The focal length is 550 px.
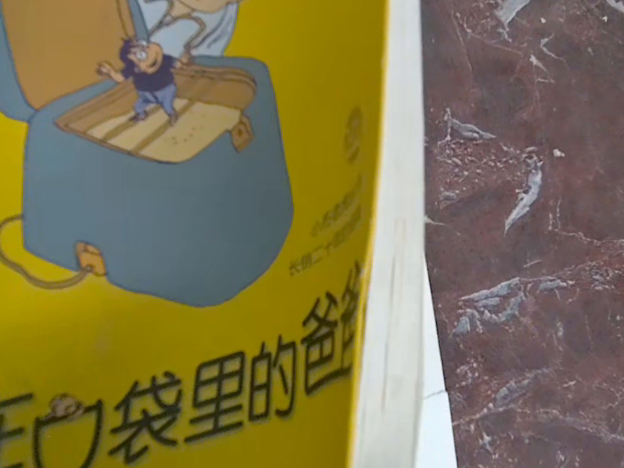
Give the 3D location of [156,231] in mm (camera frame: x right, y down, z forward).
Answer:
(-36, 0, 135)

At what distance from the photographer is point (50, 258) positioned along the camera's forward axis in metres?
0.14

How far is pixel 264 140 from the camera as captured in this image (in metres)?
0.13

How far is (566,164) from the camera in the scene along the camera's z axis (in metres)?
0.23

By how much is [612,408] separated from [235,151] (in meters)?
0.17

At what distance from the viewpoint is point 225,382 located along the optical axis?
12.0cm

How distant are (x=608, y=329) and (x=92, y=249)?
0.623 ft

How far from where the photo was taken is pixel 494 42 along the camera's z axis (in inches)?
8.96

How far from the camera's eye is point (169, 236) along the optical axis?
0.14 metres

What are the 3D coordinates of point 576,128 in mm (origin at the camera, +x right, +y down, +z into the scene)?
(117, -44, 233)

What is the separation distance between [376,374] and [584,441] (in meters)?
0.16

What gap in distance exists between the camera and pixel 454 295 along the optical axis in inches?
7.50

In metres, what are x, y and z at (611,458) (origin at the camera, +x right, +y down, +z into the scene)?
(0.113, 0.079, 0.196)

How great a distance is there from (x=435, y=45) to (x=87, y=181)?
0.14 m

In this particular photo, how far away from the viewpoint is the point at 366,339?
7.9 centimetres

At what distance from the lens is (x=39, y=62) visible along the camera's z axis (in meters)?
0.14
